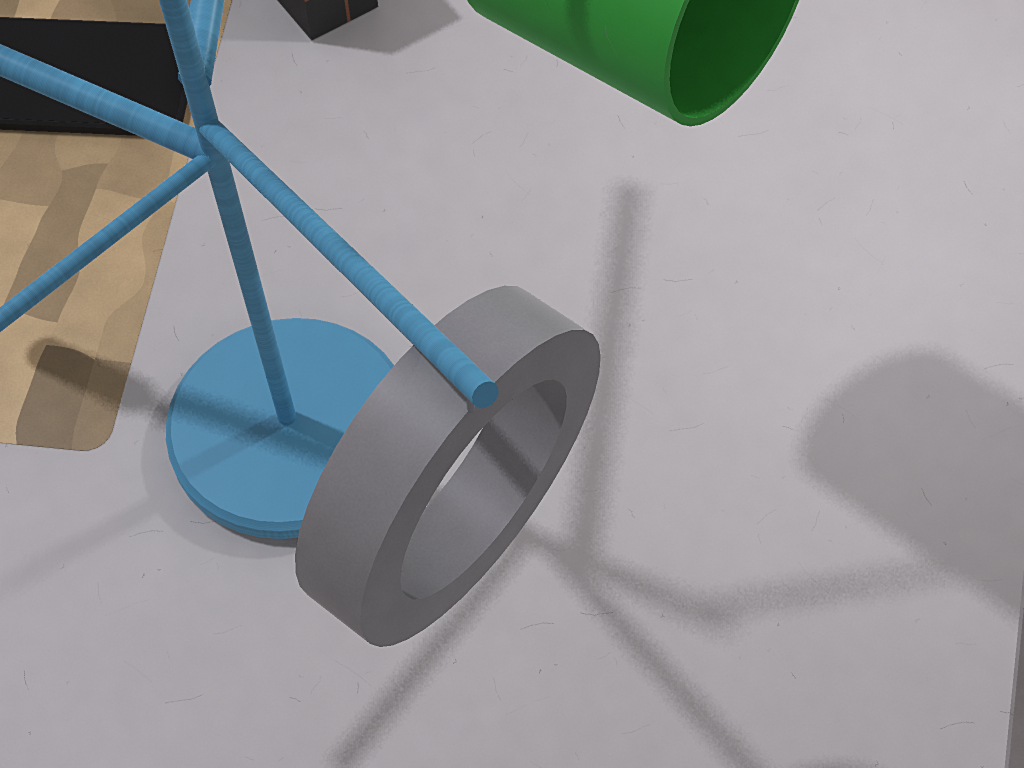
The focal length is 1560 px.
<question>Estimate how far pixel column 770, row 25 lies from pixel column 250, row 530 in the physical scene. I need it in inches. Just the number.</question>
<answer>12.4</answer>
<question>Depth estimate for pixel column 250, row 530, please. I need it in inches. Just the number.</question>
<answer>27.0</answer>
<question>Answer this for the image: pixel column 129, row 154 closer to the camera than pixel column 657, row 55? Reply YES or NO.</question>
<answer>NO.</answer>
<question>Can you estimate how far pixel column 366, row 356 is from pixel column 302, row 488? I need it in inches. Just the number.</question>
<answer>2.9</answer>
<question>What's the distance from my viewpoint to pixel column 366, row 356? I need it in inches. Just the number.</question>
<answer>28.5</answer>
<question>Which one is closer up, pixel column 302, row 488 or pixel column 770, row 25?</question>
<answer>pixel column 770, row 25</answer>
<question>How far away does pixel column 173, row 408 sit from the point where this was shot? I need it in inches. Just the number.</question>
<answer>28.0</answer>
